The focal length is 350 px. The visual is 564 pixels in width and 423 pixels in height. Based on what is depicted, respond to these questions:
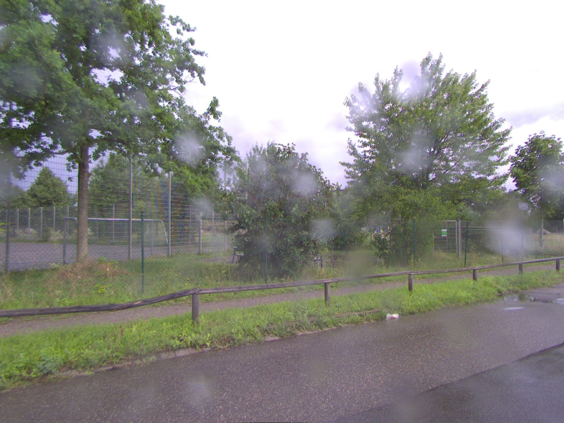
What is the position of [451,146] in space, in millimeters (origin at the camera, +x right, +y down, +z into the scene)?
(7826, -2903, 16319)

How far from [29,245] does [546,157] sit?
27182 mm

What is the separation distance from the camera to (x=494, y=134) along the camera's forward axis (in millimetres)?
15445

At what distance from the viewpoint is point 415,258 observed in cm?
1444

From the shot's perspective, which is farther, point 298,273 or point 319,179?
point 319,179

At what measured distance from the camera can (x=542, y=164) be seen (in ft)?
66.4

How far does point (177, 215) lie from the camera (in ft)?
102

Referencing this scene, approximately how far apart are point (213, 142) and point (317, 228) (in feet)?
15.3

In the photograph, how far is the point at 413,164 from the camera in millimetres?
16276

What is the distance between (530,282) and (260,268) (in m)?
7.36

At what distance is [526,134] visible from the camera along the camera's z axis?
21.2 meters

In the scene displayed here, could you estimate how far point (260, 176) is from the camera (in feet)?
35.2

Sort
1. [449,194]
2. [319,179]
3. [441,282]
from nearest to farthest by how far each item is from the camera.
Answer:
1. [441,282]
2. [319,179]
3. [449,194]

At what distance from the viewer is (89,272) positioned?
9639 mm

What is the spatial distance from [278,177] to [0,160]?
722 centimetres

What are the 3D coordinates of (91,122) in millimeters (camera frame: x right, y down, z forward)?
(-5754, -2577, 10295)

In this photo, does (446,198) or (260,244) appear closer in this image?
(260,244)

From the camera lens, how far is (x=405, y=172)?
16.2 m

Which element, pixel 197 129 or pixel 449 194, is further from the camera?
pixel 449 194

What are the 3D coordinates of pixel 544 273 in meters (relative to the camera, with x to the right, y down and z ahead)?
(7.90, 1.80, 10.71)

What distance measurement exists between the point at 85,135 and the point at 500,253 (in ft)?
58.1

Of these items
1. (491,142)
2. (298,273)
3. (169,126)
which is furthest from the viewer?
(491,142)

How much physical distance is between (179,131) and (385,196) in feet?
28.5
